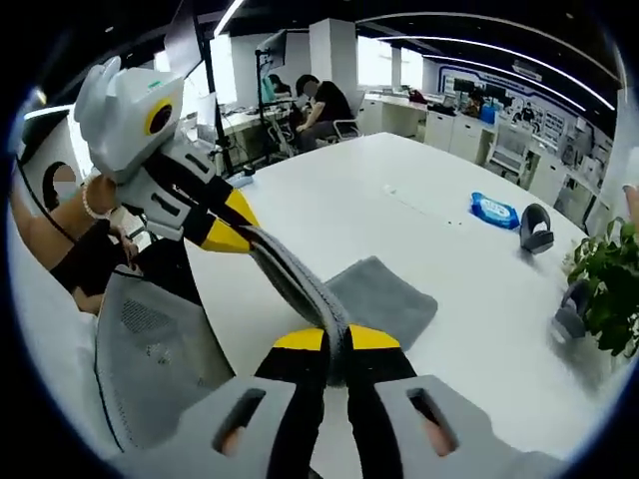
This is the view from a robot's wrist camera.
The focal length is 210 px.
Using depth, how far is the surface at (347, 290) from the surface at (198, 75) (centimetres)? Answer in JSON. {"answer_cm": 472}
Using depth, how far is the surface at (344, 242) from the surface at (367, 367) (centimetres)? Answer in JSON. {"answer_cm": 40}
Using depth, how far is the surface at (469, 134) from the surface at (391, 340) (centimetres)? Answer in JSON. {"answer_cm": 284}
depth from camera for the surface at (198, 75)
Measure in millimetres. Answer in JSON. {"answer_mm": 2634}
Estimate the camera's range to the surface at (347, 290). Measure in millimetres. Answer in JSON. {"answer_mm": 371}
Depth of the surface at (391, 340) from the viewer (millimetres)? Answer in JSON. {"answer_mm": 87}
